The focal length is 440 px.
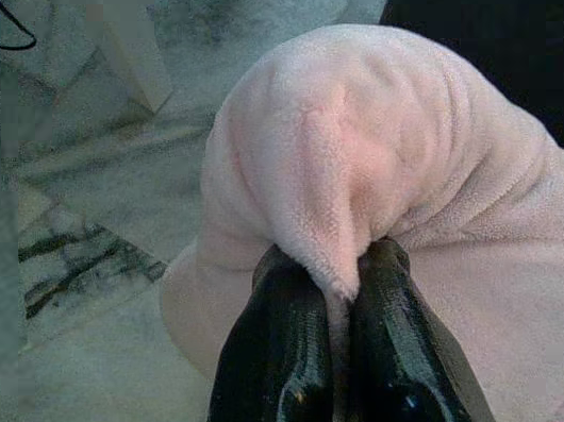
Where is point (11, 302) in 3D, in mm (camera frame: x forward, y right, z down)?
(644, -400, 135)

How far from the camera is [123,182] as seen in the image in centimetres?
69.1

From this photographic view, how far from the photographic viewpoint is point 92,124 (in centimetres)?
70.9

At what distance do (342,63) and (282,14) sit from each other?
76.8 centimetres

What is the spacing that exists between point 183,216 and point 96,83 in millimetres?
268

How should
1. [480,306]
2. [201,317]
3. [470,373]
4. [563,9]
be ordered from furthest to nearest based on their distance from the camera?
[563,9] > [201,317] > [480,306] > [470,373]

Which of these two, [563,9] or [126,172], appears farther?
[126,172]

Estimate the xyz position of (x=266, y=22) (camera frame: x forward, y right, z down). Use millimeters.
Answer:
(773, -26, -333)

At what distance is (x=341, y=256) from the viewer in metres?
0.068

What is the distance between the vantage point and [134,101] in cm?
72.0

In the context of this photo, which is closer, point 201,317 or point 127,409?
point 201,317

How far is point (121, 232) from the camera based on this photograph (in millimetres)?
675

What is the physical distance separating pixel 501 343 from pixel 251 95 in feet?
0.270

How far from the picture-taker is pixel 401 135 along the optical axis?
8.4 centimetres

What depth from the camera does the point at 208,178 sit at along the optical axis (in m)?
0.103

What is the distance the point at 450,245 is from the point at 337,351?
54mm

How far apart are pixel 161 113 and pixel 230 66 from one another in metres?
0.144

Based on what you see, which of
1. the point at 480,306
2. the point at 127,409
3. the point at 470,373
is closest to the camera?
the point at 470,373

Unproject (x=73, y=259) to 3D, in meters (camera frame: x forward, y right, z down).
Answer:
(0.663, -0.315, 0.074)

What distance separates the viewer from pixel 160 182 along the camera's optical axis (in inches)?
27.37

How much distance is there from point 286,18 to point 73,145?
0.423 metres

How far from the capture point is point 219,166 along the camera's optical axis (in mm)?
96

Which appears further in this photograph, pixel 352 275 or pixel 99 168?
pixel 99 168
